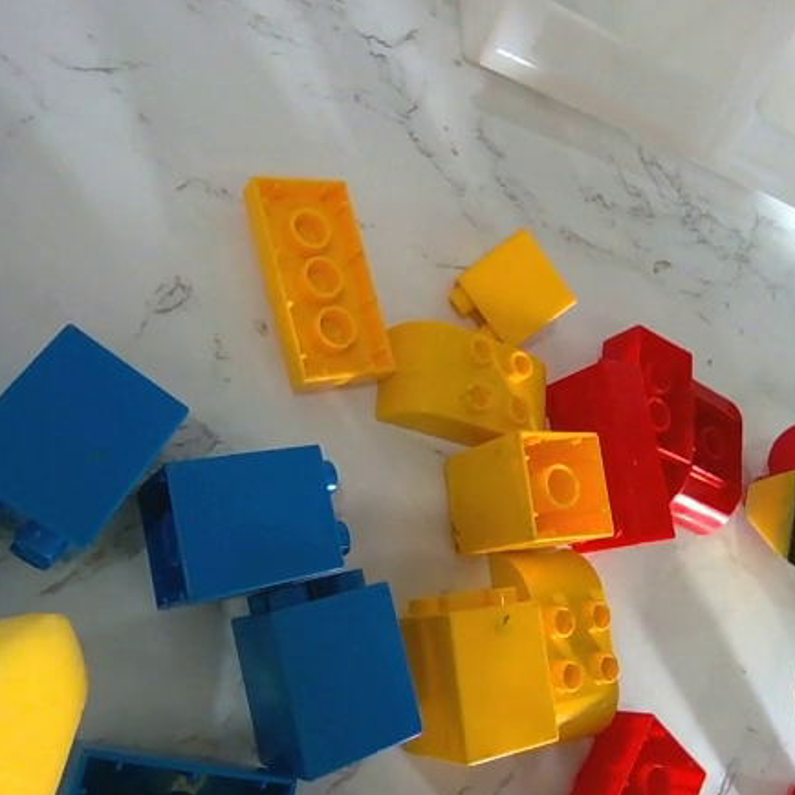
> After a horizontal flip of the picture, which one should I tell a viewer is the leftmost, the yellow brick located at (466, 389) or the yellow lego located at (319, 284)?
the yellow brick
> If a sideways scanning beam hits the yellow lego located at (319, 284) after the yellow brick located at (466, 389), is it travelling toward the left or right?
left
